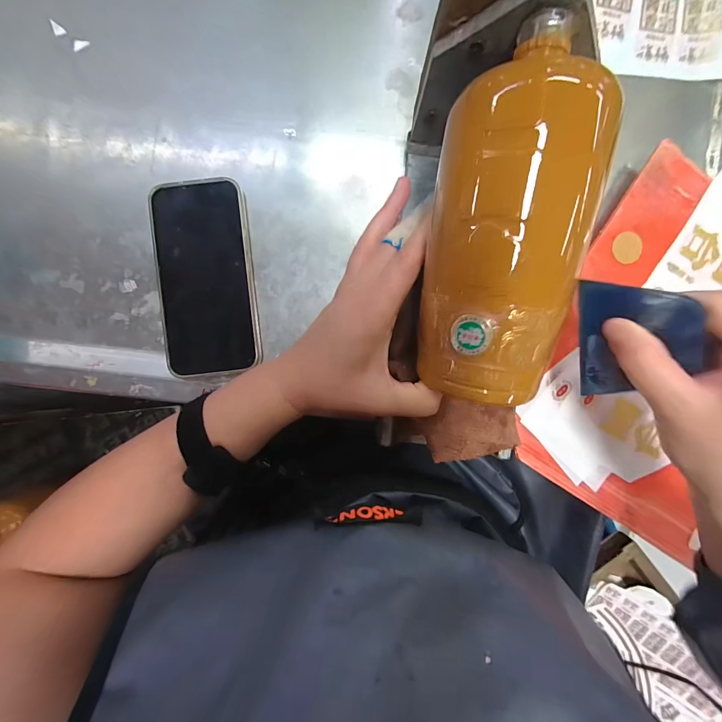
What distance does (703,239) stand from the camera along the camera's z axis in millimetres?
270

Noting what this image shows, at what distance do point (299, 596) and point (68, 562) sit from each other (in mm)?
174

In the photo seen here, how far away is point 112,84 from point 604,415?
19.78 inches

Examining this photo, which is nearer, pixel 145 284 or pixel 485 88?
pixel 485 88

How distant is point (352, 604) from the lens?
153 mm

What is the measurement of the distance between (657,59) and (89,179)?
1.628ft

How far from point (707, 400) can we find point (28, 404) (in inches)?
58.30

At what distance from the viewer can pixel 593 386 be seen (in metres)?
0.231

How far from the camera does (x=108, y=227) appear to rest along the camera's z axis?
284 mm

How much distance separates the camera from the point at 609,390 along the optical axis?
0.224 m

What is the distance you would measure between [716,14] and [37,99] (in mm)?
577

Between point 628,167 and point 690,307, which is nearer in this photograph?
point 690,307

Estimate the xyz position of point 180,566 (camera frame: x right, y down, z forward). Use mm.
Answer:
(-94, 107, 172)

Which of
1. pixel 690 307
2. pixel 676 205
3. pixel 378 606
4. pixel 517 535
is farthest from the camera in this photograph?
pixel 517 535

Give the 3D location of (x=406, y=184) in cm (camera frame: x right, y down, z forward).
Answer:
(3.1, -12.1, 22.8)

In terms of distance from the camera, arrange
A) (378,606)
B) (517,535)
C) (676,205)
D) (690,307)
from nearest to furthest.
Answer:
1. (378,606)
2. (690,307)
3. (676,205)
4. (517,535)

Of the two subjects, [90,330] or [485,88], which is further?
[90,330]

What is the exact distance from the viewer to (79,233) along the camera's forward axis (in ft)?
0.928

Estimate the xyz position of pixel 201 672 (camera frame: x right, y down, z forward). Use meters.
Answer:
(-0.064, 0.125, 0.133)

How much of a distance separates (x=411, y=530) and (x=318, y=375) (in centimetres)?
10.7

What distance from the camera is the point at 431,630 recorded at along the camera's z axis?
0.497 ft

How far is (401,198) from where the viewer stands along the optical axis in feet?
0.754

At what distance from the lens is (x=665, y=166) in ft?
0.866
